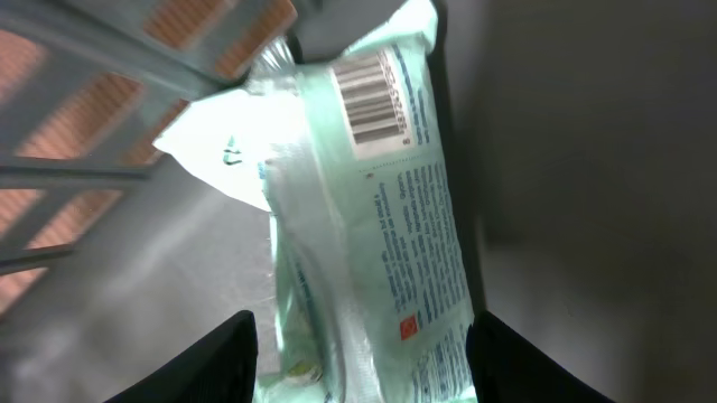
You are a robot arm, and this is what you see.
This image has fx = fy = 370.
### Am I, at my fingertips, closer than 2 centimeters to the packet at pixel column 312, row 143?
no

